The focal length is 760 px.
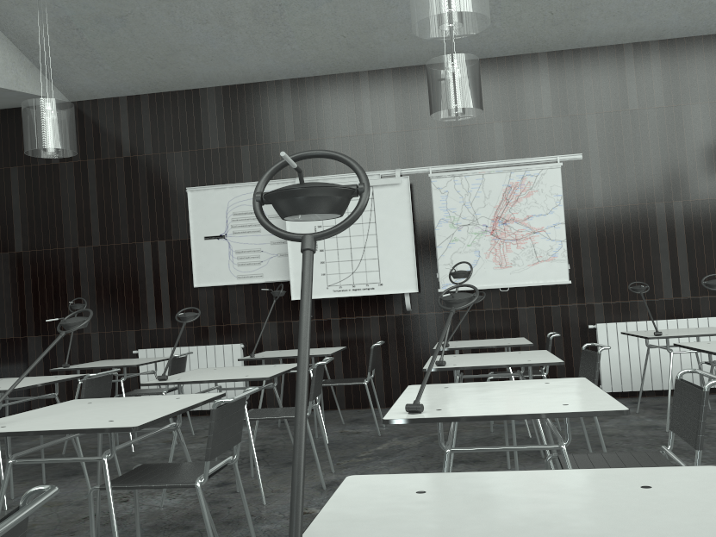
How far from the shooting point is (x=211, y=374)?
4318 millimetres

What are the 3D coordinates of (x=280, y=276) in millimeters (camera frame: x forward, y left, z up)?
(7392, 750, -76)

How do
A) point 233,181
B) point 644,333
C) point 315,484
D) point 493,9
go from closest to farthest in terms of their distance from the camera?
1. point 315,484
2. point 644,333
3. point 493,9
4. point 233,181

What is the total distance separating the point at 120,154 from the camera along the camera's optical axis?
775cm

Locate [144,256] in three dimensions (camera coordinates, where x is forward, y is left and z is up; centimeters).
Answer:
(764, 213, 12)

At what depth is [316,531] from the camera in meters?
1.15

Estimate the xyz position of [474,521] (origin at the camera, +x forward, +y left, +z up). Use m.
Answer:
(1.15, -0.18, -0.38)

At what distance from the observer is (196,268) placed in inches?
296

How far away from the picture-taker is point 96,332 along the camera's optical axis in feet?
25.2

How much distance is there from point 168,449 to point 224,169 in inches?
118

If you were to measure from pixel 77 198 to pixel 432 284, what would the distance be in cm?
370

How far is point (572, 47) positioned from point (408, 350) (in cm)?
322

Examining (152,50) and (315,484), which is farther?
(152,50)

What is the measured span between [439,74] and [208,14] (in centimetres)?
255

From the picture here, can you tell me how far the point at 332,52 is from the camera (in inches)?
283

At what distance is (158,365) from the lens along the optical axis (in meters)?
7.49

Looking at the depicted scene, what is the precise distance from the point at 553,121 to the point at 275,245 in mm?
2876

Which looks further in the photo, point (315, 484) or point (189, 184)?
point (189, 184)

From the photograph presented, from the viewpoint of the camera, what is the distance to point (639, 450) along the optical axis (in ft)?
15.3

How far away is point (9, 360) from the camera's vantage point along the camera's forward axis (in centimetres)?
781

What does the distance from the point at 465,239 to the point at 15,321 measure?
15.2ft

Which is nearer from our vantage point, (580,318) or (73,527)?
(73,527)

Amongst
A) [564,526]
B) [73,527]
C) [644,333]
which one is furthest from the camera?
[644,333]
